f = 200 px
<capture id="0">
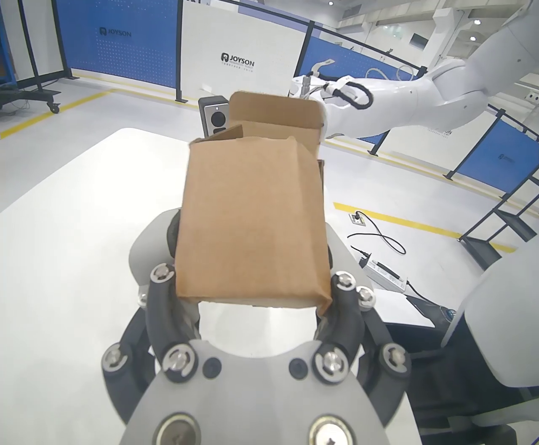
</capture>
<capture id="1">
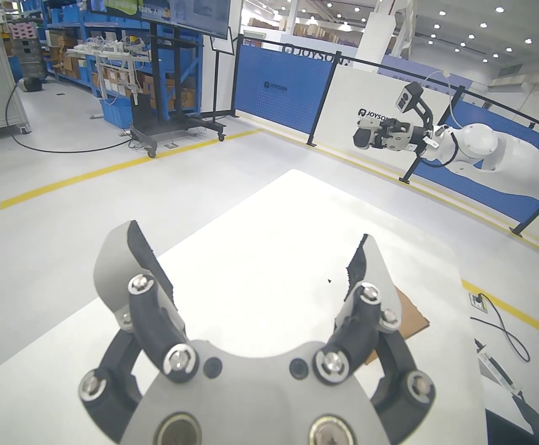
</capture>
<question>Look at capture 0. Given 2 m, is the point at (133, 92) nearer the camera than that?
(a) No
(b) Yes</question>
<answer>a</answer>
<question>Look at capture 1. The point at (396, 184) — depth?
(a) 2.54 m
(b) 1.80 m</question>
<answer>a</answer>
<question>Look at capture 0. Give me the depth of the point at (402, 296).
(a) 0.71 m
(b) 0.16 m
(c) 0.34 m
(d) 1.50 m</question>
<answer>a</answer>
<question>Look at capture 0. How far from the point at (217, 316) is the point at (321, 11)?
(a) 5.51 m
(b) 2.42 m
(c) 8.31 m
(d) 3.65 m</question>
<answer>a</answer>
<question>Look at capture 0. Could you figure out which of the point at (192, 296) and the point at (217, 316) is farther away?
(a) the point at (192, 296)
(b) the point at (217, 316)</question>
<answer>b</answer>
